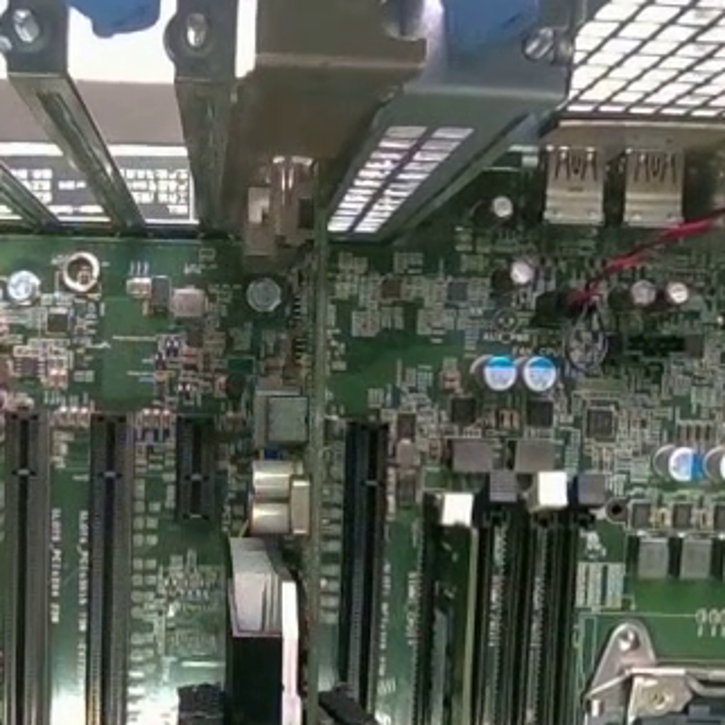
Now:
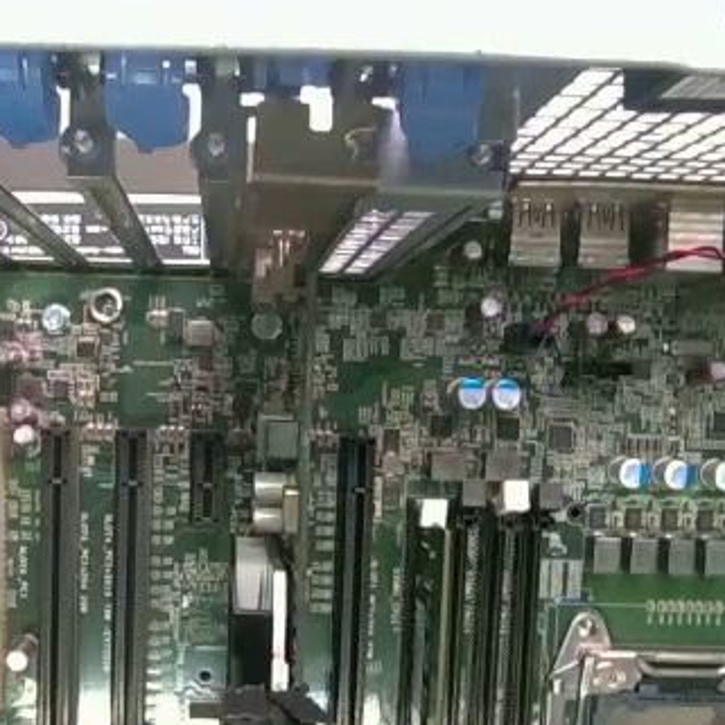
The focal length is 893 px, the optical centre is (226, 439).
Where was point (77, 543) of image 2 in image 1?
[48, 543]
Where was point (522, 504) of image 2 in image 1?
[559, 499]
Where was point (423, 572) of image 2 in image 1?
[443, 577]
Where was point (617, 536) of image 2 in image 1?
[664, 536]
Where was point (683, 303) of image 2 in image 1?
out of view
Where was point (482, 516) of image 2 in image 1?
[511, 512]
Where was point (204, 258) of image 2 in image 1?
[192, 218]
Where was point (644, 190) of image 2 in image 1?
[706, 132]
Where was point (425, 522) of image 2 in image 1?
[447, 520]
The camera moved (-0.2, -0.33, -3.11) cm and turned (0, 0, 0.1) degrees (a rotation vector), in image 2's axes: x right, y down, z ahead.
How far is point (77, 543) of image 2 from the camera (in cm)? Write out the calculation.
Match in image 1: (48, 543)
Lens distortion: small
Without the rotation = (48, 543) rotated by (0, 0, -0.1) degrees = (48, 543)
Shift in x = 48 − 77 = -29 px
Pixels from centre = 48 − 226 = -178 px
Depth = (focal length × move right − pixels from centre × move ahead) / shift = (893 × (-0.2) − (-178) × (-3.11)) / (-29) = (-178.6 − 553.58) / (-29) = -732.18 / (-29) = 25.2 cm
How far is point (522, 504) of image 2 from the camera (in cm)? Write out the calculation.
Match in image 1: (559, 499)
Lens distortion: small
Without the rotation = (559, 499) rotated by (0, 0, -0.1) degrees = (559, 498)
Shift in x = 559 − 522 = 37 px
Pixels from centre = 559 − 226 = 333 px
Depth = (focal length × move right − pixels from centre × move ahead) / shift = (893 × (-0.2) − 333 × (-3.11)) / 37 = (-178.6 − (-1035.63)) / 37 = 857.03 / 37 = 23.2 cm
